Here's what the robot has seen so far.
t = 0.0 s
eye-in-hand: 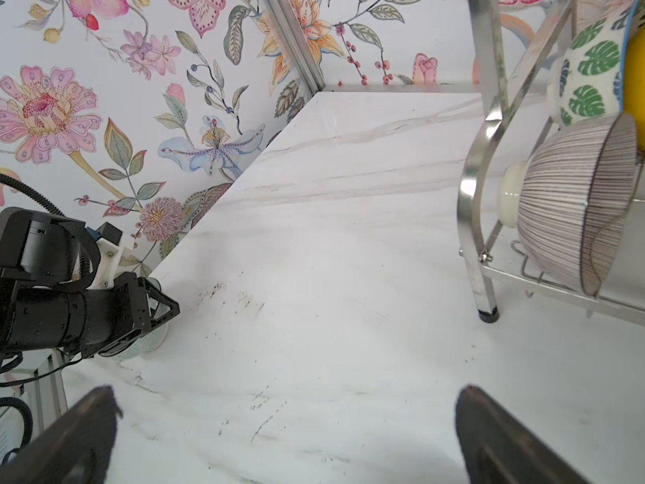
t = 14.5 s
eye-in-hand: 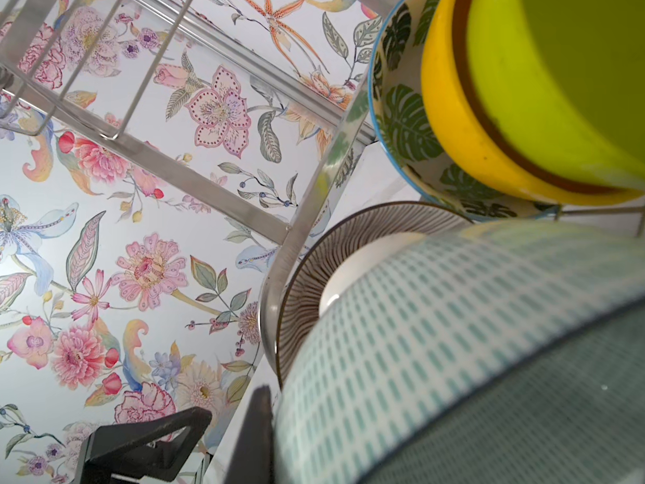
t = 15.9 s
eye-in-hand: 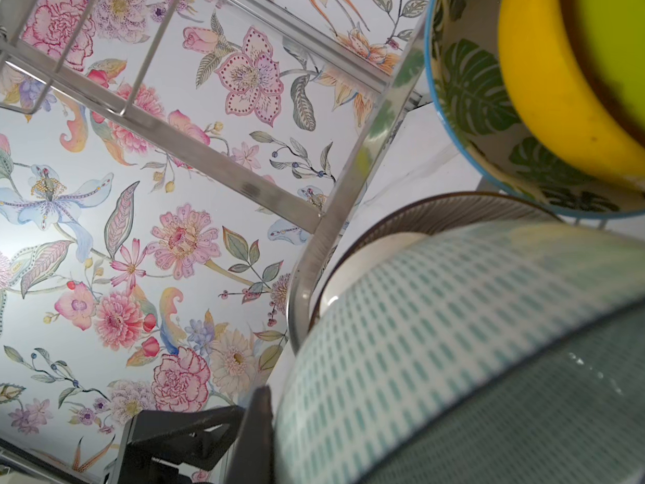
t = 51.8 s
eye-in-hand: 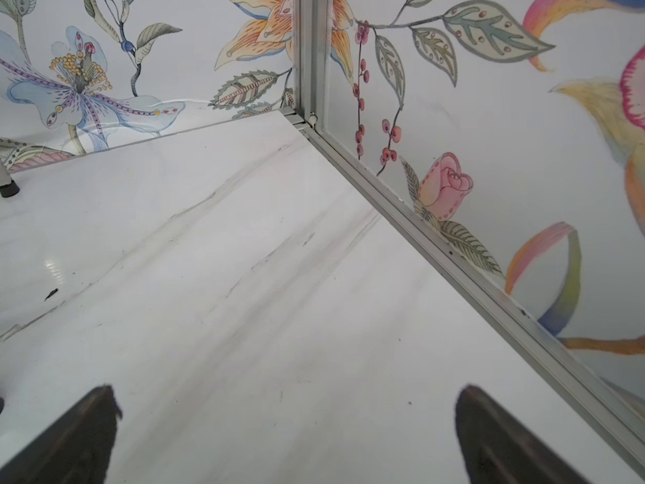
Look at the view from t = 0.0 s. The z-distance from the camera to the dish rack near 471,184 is 25.1 cm.
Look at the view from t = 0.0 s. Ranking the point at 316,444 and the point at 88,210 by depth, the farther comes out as the point at 88,210.
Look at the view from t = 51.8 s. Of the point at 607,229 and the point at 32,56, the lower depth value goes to the point at 607,229.
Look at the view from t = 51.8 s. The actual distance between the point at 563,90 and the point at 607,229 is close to 8.5 cm.
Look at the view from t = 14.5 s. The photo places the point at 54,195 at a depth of 64.7 cm.
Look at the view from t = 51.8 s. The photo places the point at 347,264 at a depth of 27.3 cm.
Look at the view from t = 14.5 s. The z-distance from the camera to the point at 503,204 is 18.1 cm.
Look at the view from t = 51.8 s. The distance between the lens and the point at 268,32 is 43.5 cm.
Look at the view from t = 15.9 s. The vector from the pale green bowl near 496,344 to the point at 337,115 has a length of 71.8 cm.
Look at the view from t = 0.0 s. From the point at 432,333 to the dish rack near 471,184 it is 15.6 cm.
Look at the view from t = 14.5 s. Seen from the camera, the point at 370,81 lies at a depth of 16.4 cm.
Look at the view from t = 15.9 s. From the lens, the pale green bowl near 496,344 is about 5.1 cm away.
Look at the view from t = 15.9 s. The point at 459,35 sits 16.5 cm from the camera.
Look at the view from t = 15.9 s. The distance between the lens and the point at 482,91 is 17.5 cm.
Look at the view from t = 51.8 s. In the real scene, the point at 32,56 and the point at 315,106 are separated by 34.8 cm, point to point.
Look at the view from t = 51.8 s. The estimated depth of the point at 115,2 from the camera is 34.3 cm.
